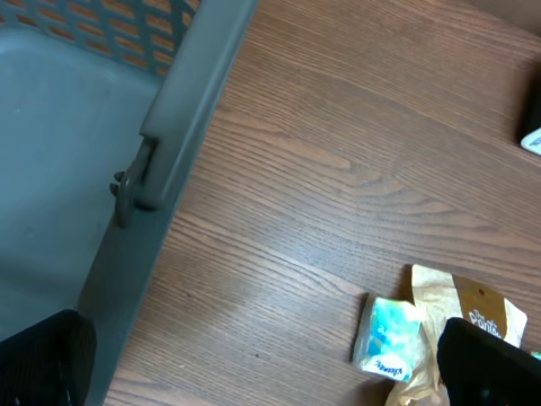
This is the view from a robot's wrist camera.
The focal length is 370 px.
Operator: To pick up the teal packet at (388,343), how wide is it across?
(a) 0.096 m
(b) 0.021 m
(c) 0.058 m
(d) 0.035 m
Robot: (c) 0.058 m
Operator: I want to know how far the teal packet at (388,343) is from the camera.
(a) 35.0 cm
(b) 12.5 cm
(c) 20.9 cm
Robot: (a) 35.0 cm
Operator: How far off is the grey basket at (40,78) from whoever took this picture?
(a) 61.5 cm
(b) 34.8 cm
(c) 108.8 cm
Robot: (b) 34.8 cm
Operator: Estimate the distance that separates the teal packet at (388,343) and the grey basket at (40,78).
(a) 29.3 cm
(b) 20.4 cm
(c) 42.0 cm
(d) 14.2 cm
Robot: (c) 42.0 cm
